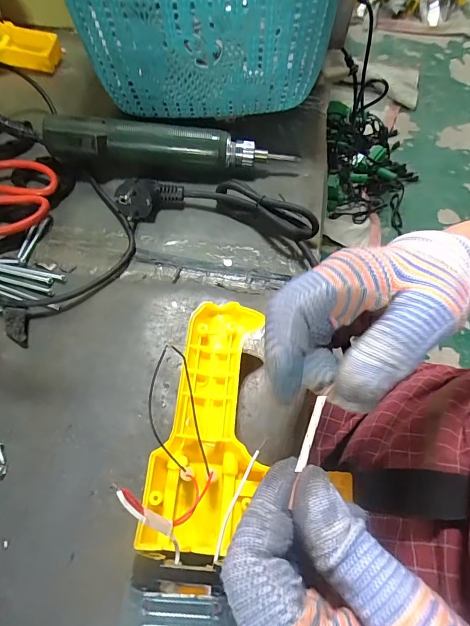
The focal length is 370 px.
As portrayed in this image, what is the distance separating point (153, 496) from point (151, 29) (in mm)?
390

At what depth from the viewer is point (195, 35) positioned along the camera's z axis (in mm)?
342

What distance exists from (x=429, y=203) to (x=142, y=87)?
55.48 inches

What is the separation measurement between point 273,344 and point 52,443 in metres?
0.178

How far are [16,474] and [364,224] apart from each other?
138.5 cm

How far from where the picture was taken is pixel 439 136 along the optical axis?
1.699 metres

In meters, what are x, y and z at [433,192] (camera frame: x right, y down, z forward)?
(0.812, -0.494, 1.512)

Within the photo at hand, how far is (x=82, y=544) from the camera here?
21.8cm

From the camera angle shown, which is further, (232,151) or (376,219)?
(376,219)

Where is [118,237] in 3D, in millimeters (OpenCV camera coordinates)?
(-109, -70, 344)

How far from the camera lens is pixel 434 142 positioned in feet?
5.507

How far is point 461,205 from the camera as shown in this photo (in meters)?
1.478

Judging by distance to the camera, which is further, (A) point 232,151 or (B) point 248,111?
(B) point 248,111

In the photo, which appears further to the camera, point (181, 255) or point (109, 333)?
point (181, 255)

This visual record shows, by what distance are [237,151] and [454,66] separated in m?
2.402

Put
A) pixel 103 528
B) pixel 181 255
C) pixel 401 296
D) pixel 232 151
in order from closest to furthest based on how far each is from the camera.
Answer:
pixel 401 296, pixel 103 528, pixel 181 255, pixel 232 151

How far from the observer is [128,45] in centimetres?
35.5

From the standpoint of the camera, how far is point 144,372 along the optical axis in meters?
0.269

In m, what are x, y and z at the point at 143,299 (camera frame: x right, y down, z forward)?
(-0.076, -0.011, 0.308)

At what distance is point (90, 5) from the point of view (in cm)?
33.2

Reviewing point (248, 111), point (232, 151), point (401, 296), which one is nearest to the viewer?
point (401, 296)

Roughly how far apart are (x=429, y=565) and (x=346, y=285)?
21.6cm

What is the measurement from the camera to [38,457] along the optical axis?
0.242 metres
